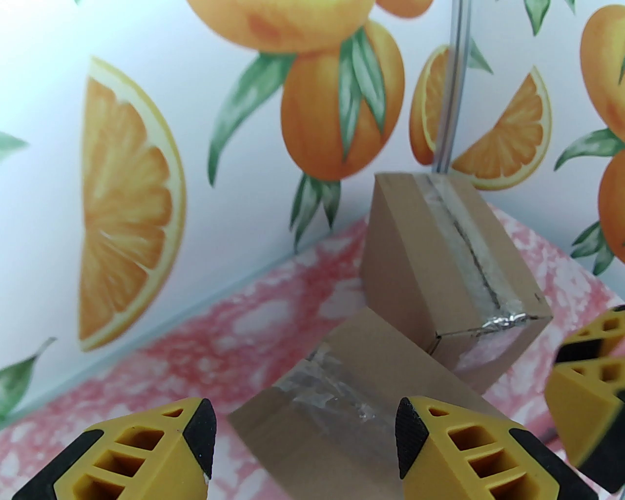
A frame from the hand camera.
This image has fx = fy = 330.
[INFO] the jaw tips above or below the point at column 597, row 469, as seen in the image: Above.
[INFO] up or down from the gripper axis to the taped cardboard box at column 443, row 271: Down.
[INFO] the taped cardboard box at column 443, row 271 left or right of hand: Right.
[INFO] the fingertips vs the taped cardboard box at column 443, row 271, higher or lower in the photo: Lower.
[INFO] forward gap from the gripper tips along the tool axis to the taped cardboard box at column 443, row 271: 0.163 metres.
